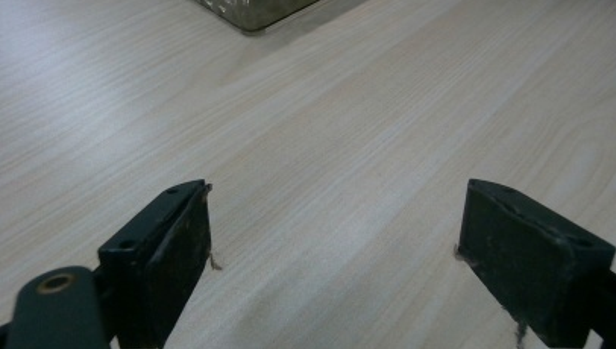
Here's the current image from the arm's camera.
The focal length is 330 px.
camera depth of the point at (580, 202) - 15.0 cm.
distance from camera to the bin at pixel (254, 6) - 22.7 cm.
the point at (592, 160) z distance from camera - 16.4 cm.
